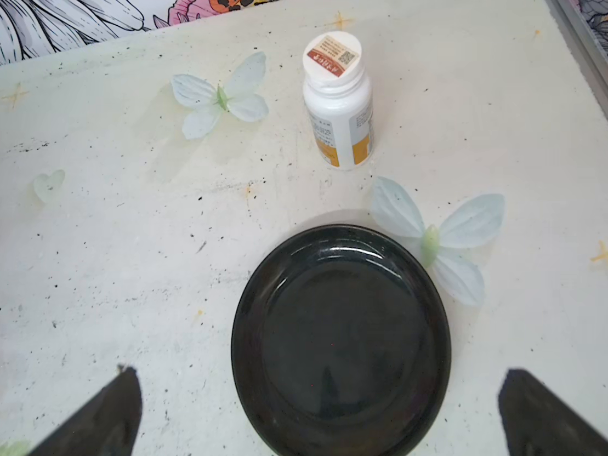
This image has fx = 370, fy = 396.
Relative to the gripper, is the small white pill bottle on the left? True or false?
=> False.
Is the black plate @ (x=340, y=324) within a radius of 10 centimetres around the gripper fingertips? True or false?
=> False.
How far is the small white pill bottle from the tool's pointing line, up or down, in the wrist camera image in cm?
=> Target offset 3.0 centimetres up.
Tell me how much farther the gripper must advance to line up with the small white pill bottle. (in cm)
=> 17.6 centimetres along the approach axis.
